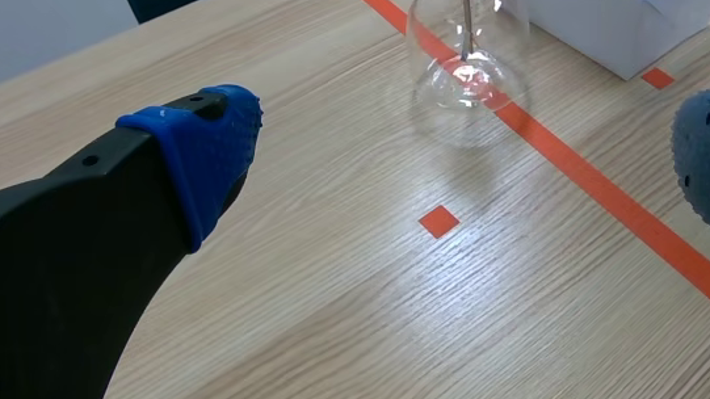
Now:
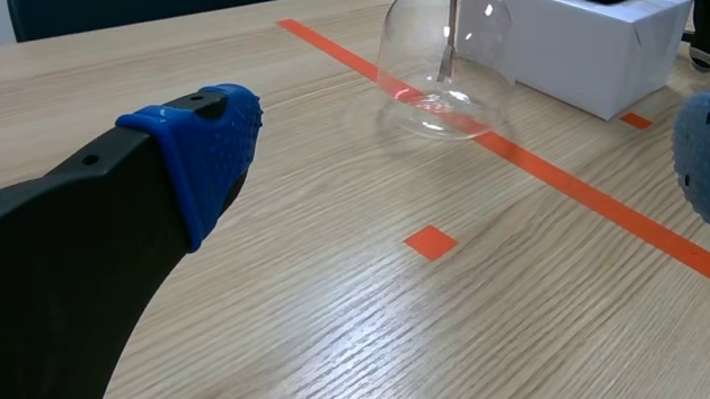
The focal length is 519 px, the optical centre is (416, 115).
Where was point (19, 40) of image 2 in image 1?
[138, 21]
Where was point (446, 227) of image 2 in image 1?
[453, 207]
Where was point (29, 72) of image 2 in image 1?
[149, 59]
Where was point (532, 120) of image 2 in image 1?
[553, 83]
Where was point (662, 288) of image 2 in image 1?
[616, 266]
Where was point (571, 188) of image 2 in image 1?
[568, 164]
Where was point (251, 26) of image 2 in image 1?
out of view
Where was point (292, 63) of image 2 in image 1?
[347, 28]
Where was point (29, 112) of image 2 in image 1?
[155, 102]
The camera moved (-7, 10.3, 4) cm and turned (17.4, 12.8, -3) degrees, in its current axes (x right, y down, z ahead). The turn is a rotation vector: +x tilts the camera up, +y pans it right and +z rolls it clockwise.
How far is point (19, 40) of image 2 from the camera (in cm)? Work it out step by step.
In image 1: (138, 21)
Lens distortion: small
Corrected for the turn = (138, 21) rotated by (-17.4, -12.8, 3) degrees = (-27, 158)
Parallax in y = 158 - 40 = 118 px
Pixels from centre = 158 - 115 = 43 px
Depth = (focal length × move down - pixels from centre × move ahead) / parallax = (519 × 10.3 - 43 × 4) / 118 = (5345.7 - 172) / 118 = 5173.7 / 118 = 43.8 cm
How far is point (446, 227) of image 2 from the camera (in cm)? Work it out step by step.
In image 1: (453, 207)
Lens distortion: small
Corrected for the turn = (453, 207) rotated by (-17.4, -12.8, 3) degrees = (323, 386)
Parallax in y = 386 - 227 = 159 px
Pixels from centre = 386 - 115 = 271 px
Depth = (focal length × move down - pixels from centre × move ahead) / parallax = (519 × 10.3 - 271 × 4) / 159 = (5345.7 - 1084) / 159 = 4261.7 / 159 = 26.8 cm
